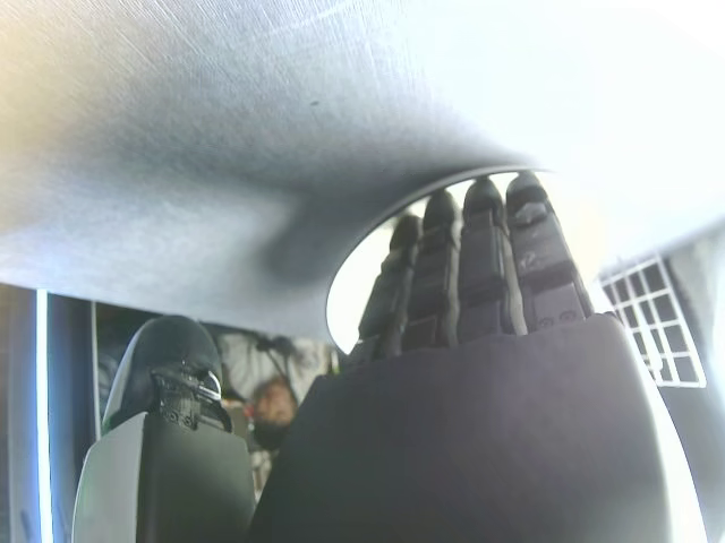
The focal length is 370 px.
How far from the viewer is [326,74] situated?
0.354ft

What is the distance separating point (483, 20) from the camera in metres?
0.101

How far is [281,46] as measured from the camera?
0.315 ft

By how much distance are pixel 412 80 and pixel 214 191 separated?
0.301ft

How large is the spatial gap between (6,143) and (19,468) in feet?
1.534

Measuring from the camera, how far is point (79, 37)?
8.2 centimetres

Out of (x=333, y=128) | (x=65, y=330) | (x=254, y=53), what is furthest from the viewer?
(x=65, y=330)

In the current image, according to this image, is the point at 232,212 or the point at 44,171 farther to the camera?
the point at 232,212

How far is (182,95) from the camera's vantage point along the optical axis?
0.344ft

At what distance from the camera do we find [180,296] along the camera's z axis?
0.911 ft

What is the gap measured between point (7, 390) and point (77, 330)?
0.112 meters

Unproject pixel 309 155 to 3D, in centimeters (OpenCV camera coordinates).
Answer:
(-3.0, -5.2, 14.5)

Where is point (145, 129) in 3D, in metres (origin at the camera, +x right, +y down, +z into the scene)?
(-0.075, -0.049, 0.114)

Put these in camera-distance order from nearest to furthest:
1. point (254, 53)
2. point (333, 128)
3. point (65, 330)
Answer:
point (254, 53) < point (333, 128) < point (65, 330)

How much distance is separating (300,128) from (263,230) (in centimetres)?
8.3

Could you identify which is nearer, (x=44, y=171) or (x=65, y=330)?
(x=44, y=171)

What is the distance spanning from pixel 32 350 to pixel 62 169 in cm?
43.9

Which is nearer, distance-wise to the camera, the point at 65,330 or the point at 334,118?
the point at 334,118

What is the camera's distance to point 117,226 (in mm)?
166

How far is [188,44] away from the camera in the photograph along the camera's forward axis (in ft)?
0.295

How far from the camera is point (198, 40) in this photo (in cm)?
8.9

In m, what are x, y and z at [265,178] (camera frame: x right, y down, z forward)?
(-0.050, -0.046, 0.154)

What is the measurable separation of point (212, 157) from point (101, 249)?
0.096 meters
